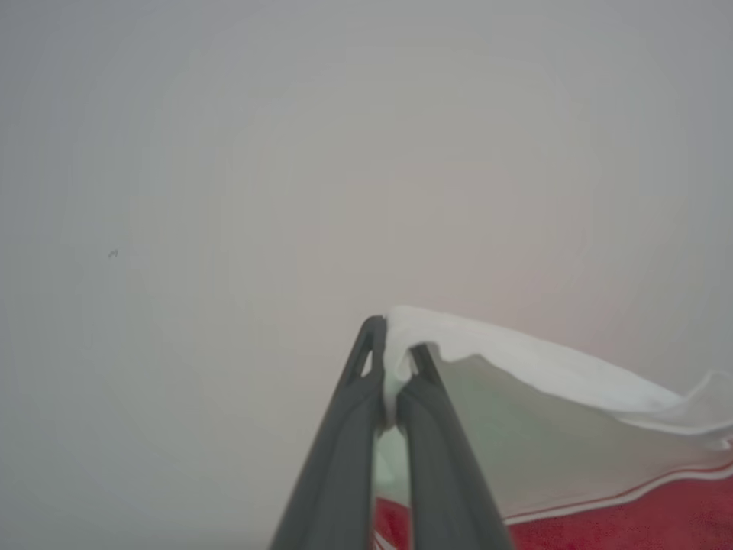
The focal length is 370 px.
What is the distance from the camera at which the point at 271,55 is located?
343 mm

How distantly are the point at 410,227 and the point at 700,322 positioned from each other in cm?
31.9

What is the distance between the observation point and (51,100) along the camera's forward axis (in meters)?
0.331

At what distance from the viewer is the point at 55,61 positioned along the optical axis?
32.7cm

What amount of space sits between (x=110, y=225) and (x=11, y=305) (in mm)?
103

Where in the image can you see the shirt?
(578, 428)

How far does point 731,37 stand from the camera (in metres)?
0.353

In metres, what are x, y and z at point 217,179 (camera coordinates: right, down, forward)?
(-0.134, -0.086, 0.349)

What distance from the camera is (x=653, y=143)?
34.0cm

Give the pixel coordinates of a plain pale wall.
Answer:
[211, 192]

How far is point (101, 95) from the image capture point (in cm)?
33.4

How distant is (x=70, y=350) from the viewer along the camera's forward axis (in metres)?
0.325

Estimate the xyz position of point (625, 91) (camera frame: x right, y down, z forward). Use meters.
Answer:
(0.257, -0.183, 0.351)

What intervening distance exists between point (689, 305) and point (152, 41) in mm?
563

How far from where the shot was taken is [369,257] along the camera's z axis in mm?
351

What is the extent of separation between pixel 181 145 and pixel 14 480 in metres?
0.344
